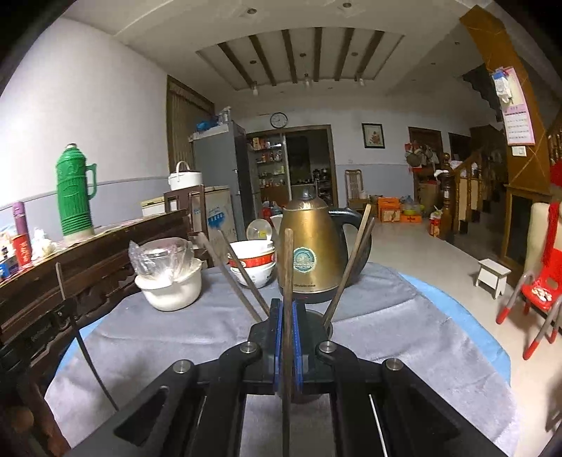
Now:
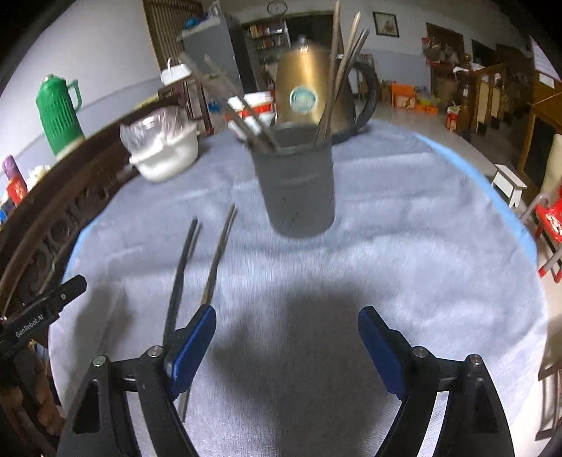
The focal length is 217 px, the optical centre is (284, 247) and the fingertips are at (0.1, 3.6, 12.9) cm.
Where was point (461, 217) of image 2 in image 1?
[441, 361]
